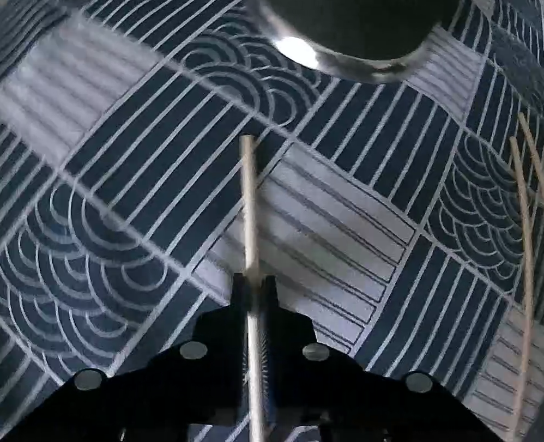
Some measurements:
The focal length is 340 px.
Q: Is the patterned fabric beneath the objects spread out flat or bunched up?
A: Spread out flat
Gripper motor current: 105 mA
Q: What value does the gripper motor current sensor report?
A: 105 mA
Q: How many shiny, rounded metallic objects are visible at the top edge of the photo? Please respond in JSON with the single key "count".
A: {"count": 1}
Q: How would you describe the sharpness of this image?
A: The image is somewhat soft and lacks fine detail.
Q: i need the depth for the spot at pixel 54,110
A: 13 centimetres or so.
